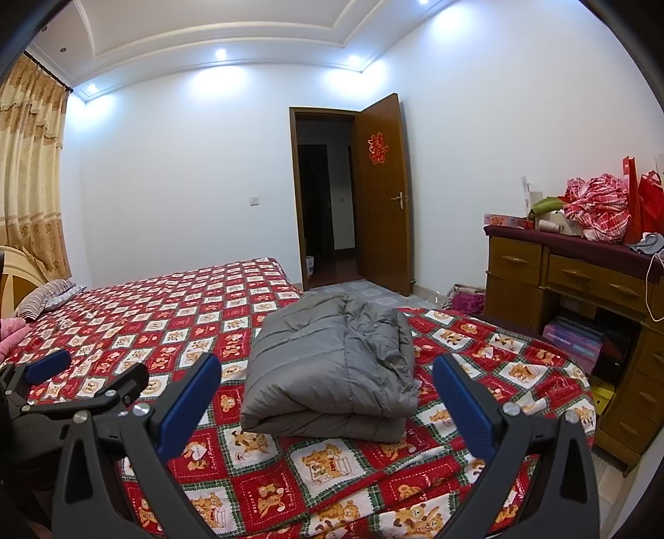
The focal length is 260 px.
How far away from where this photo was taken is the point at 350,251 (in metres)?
4.75

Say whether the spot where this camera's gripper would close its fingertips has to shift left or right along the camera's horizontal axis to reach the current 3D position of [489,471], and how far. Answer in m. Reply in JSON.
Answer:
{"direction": "right", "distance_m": 0.043}

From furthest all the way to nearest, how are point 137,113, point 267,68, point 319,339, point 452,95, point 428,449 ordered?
1. point 267,68
2. point 137,113
3. point 452,95
4. point 319,339
5. point 428,449

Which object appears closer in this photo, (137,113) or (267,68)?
(137,113)

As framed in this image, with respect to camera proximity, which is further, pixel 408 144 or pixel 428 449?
pixel 408 144

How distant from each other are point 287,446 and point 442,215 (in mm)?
2049

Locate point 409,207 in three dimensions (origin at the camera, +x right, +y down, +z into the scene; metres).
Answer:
(0.795, -0.710, 2.235)

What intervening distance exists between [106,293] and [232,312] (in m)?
1.17

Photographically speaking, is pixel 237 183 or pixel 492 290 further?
pixel 237 183

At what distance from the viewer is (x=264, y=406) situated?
268 millimetres

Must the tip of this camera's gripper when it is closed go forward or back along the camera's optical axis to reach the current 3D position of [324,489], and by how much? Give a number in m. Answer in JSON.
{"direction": "forward", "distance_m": 0.081}

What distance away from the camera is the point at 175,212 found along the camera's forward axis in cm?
218.3

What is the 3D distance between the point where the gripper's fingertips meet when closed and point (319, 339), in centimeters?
23.4

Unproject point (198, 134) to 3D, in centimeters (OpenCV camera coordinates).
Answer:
(-129.7, -153.0, 205.5)

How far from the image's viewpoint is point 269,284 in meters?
1.08

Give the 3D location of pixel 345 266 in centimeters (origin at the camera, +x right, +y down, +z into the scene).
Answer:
(30.4, -25.1, 384.0)

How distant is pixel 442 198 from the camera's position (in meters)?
1.84

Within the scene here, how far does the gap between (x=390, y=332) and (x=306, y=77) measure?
3112mm

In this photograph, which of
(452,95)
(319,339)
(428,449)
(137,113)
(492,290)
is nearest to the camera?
(428,449)

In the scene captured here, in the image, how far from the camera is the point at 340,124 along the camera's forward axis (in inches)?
118.34

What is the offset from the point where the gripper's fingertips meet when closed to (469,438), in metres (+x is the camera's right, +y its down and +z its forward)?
(0.054, 0.023, -0.057)

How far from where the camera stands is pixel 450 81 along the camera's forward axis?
4.312 feet

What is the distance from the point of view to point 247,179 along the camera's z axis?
238.4 cm

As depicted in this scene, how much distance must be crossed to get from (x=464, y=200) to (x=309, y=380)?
1.85m

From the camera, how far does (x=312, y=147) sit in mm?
3564

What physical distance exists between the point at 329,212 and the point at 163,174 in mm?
2863

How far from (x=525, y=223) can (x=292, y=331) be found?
1133mm
